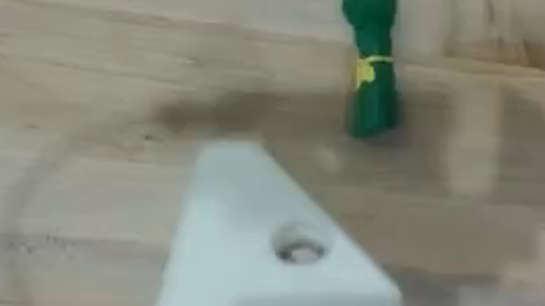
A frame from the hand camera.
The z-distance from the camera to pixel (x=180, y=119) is 48.2cm.
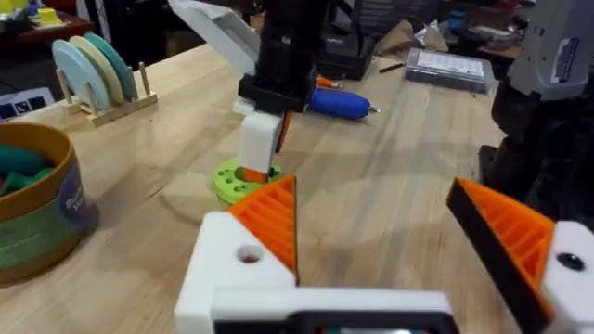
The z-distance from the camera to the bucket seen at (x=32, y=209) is 27.9cm.
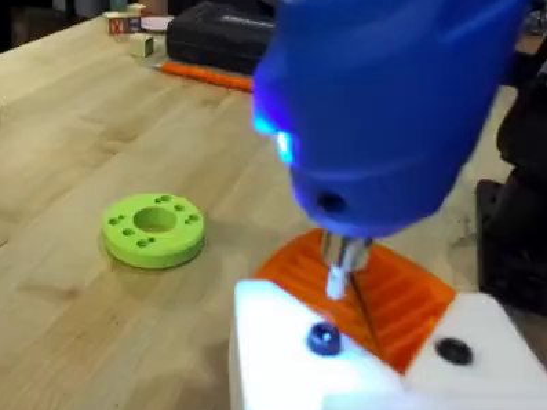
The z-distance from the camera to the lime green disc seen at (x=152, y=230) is 43.6cm.
